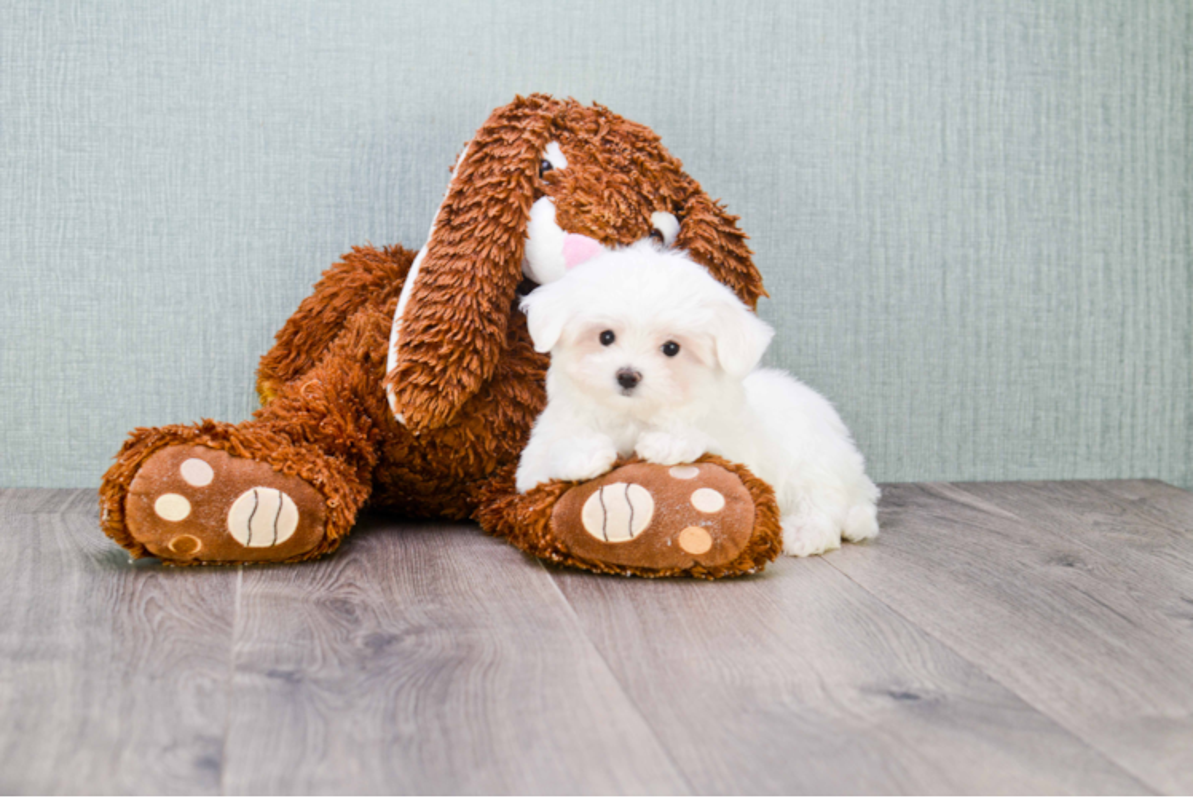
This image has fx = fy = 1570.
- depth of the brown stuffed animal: 0.894 metres
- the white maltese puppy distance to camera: 0.838 metres
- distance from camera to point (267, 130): 1.027 metres
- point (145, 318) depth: 1.030 metres
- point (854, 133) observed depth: 1.088 metres
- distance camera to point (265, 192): 1.031 metres
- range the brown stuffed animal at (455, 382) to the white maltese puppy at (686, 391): 0.140 metres
